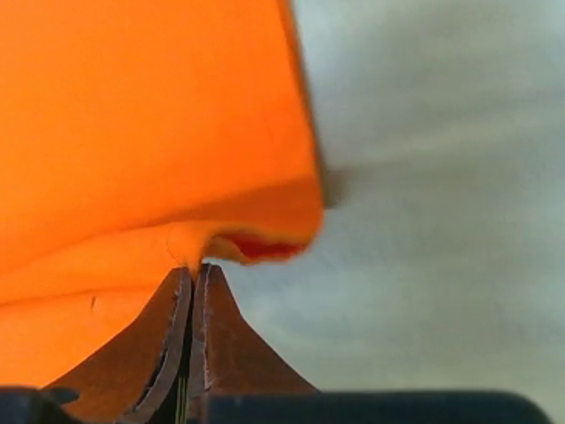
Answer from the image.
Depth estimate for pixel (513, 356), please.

Pixel (513, 356) is at a depth of 0.220 metres.

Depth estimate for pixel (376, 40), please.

Pixel (376, 40) is at a depth of 0.204 metres.

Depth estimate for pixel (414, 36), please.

Pixel (414, 36) is at a depth of 0.201 metres.

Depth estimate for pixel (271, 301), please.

Pixel (271, 301) is at a depth of 0.240 metres.

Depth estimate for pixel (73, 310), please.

Pixel (73, 310) is at a depth of 0.263 metres.

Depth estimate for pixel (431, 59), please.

Pixel (431, 59) is at a depth of 0.202 metres.

